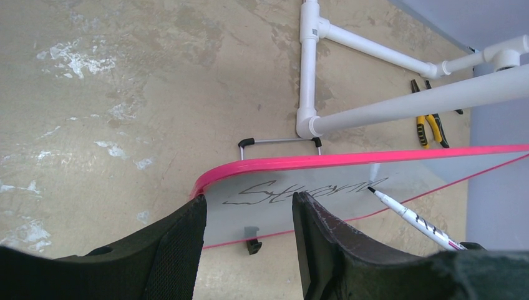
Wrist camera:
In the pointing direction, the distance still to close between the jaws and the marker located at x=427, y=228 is 1.6 cm.
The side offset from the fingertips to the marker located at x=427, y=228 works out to 13.5 cm to the right.
